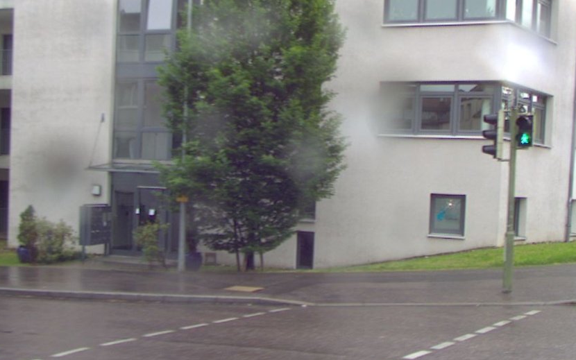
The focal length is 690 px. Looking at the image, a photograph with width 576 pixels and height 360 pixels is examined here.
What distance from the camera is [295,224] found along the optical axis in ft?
64.7

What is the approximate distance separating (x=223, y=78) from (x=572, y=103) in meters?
12.3

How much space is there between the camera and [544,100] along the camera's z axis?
20.7 meters

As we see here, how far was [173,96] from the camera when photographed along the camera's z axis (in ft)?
55.2

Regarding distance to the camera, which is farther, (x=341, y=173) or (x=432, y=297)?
(x=341, y=173)

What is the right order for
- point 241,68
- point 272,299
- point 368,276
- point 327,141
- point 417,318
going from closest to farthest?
point 417,318, point 272,299, point 368,276, point 241,68, point 327,141

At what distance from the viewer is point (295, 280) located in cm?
1363

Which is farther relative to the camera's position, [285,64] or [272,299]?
[285,64]

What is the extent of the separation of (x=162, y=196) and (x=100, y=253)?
19.9ft

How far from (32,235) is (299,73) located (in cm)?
874

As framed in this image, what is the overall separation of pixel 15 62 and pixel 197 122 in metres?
9.71

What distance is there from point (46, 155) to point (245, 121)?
9727 millimetres

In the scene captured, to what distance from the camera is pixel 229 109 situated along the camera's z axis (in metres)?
14.7

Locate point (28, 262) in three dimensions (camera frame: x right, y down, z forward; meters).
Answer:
(-7.13, 2.18, 18.40)

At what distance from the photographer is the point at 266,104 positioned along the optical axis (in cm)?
1482

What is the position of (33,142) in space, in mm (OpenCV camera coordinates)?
(-8296, -1183, 21954)

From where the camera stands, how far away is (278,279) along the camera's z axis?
13.9 meters

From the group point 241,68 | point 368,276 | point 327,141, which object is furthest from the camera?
point 327,141

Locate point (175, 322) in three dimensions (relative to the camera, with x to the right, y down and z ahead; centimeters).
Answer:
(-161, 195, 968)

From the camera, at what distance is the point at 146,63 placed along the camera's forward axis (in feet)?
69.4

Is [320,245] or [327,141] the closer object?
[327,141]

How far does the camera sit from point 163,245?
17.2m

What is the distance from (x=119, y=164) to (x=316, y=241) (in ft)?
22.1
